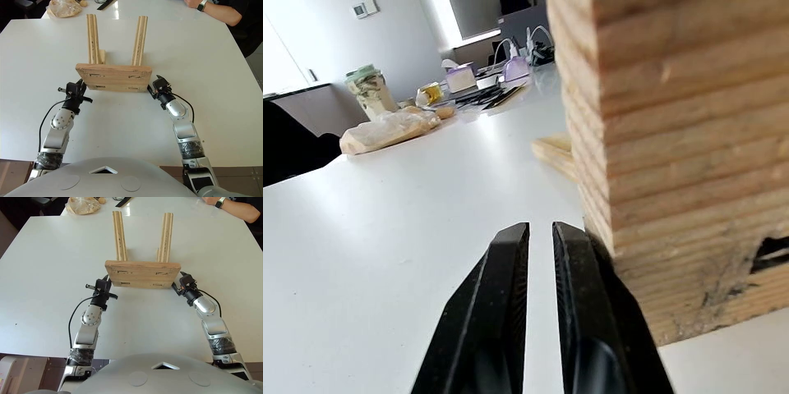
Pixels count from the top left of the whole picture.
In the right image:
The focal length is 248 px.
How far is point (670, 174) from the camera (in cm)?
5.7
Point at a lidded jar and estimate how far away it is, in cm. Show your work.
Pixel: (369, 85)
Edge pixels: (357, 99), (385, 85)
Size in the image = √((385 - 357)² + (99 - 85)²) = 31 px
Actual size ≈ 7.5 cm
Depth = focal length × actual size / size in the image = 248 × 7.5 / 31 = 60.0 cm
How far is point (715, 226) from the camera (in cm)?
6.8
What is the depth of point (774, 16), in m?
0.04
